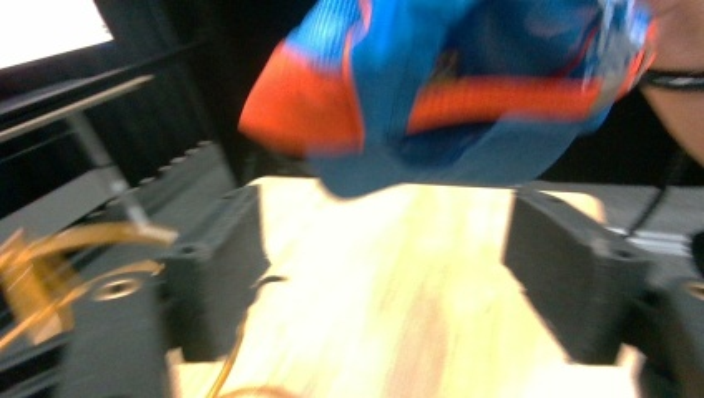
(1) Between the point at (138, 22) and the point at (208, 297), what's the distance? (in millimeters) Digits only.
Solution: 2149
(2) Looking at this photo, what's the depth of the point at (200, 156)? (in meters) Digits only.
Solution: 2.528
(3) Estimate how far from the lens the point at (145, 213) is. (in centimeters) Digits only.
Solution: 196.1
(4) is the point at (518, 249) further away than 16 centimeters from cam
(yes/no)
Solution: No
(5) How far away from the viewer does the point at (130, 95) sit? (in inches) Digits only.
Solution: 79.9
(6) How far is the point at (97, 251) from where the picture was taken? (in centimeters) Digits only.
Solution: 175.3
